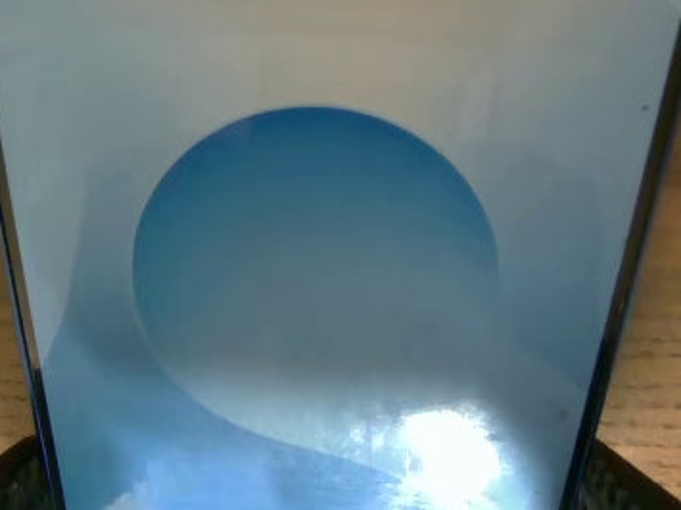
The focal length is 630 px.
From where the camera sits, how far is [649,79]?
0.237ft

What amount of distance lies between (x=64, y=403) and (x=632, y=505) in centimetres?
7.4

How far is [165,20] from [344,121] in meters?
0.02

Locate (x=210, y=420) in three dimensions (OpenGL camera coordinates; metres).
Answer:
(-0.018, -0.023, -0.084)

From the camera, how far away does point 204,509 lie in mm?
90

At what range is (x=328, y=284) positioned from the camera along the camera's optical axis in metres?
0.08

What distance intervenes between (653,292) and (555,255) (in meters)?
0.02

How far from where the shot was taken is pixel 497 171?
0.241 feet

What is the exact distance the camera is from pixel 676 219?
0.08 metres

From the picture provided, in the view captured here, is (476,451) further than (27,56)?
Yes

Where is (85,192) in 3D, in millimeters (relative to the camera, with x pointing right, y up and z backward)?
(-30, 7, -73)

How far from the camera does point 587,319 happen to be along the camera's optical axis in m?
0.08

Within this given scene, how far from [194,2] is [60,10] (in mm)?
15

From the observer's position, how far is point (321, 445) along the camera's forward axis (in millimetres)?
86

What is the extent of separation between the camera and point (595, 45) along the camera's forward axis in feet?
0.23

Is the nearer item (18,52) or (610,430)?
(18,52)

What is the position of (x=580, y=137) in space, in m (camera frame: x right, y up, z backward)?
(0.028, 0.014, -0.074)

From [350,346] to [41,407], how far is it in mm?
43

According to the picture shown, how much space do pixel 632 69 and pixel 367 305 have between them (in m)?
0.04

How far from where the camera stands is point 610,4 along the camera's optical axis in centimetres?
6.8
